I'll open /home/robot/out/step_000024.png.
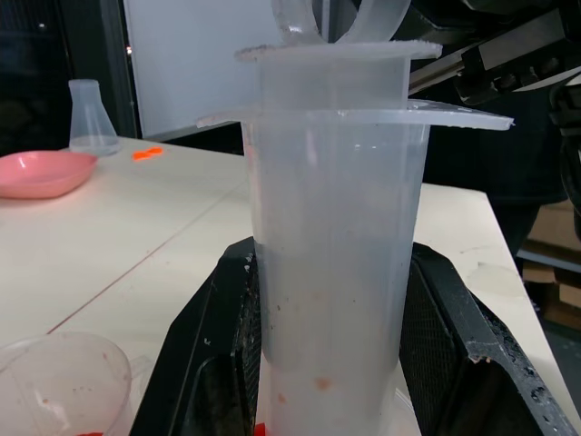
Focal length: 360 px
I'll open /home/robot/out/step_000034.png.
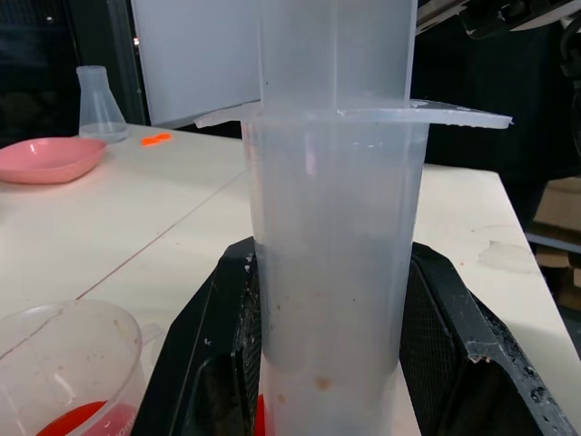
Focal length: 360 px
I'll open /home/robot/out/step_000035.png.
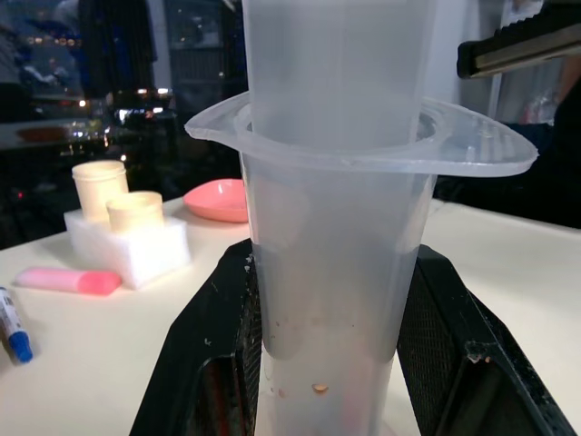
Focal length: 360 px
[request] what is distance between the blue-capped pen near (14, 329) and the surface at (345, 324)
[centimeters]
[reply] 38.6
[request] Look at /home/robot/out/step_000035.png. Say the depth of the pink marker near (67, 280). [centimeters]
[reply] 41.0
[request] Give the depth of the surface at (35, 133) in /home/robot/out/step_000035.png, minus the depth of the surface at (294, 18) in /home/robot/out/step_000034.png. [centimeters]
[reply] 81.5
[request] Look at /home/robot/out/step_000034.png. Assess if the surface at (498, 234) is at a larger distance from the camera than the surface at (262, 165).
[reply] Yes
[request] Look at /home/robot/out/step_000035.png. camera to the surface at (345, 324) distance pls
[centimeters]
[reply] 7.2
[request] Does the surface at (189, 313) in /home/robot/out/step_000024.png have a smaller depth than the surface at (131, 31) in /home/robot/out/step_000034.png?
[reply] Yes
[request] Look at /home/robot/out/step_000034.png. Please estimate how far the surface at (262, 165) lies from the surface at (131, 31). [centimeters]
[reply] 118.2
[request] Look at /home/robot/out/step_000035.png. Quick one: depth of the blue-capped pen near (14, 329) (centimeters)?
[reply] 33.5
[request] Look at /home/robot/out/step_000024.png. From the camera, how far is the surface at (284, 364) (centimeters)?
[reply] 8.2
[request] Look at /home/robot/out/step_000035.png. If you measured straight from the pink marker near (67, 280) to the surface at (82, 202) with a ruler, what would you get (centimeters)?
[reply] 9.8
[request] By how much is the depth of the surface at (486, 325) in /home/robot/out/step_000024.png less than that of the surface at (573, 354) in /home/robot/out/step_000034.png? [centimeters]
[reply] 21.2
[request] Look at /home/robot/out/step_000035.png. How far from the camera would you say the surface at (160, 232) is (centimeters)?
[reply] 41.7
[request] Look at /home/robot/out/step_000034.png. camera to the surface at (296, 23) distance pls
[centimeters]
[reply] 6.4
